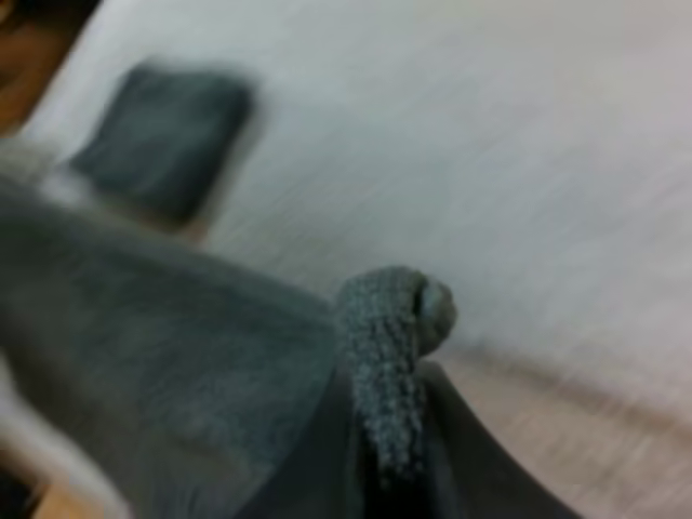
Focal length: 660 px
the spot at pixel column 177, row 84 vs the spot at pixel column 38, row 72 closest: spot at pixel column 177, row 84
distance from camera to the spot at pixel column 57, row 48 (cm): 262.0
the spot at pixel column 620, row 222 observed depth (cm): 38.4
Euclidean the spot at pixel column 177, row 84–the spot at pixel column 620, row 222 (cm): 38.7
